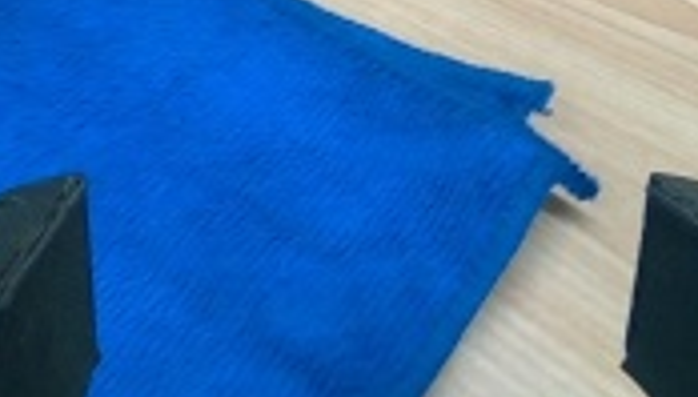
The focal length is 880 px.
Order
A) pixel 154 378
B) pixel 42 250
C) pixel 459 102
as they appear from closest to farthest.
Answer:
pixel 42 250 → pixel 154 378 → pixel 459 102

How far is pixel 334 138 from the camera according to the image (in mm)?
174

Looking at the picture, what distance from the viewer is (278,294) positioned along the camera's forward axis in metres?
0.16

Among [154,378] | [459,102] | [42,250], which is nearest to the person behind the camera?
[42,250]

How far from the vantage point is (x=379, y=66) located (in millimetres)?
181

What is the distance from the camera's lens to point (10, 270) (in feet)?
0.24

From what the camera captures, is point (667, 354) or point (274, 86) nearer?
point (667, 354)

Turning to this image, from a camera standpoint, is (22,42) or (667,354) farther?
(22,42)

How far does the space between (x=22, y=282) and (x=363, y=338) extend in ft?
0.29

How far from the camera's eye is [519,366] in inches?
6.23

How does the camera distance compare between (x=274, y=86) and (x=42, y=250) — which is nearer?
(x=42, y=250)

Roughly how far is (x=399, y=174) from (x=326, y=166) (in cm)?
1.4

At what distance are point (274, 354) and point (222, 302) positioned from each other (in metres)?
0.01

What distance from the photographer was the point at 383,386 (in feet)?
0.50

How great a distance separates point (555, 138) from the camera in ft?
0.60

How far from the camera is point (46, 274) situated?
7.9cm

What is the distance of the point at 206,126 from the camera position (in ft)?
0.57

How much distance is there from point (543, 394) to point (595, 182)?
0.04 meters

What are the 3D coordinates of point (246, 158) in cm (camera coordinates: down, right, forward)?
(-0.8, -2.1, 17.2)

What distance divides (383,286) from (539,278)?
3.0cm

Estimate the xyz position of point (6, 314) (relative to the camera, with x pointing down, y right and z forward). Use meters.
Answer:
(0.010, -0.028, 0.070)

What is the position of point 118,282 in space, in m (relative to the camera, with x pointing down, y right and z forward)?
(0.015, -0.043, 0.158)
